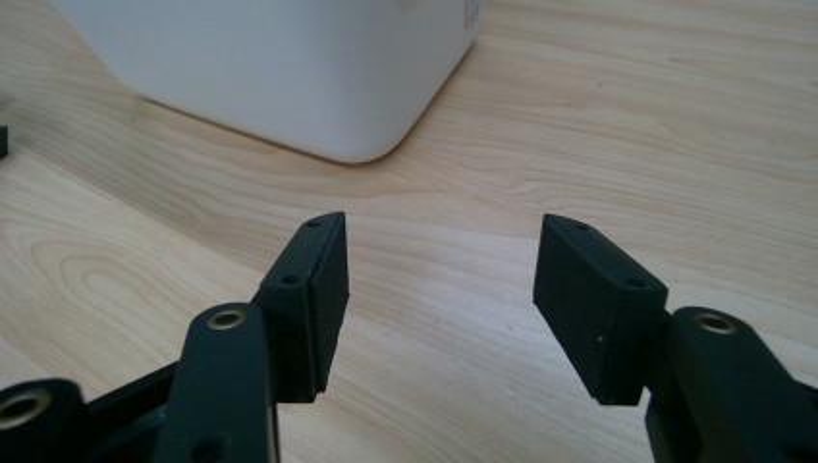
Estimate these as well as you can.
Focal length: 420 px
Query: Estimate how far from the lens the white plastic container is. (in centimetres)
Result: Approx. 19.6 cm.
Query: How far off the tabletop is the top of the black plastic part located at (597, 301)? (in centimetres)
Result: Approx. 10.5 cm.
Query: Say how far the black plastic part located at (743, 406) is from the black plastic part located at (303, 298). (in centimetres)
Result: Approx. 7.6 cm.
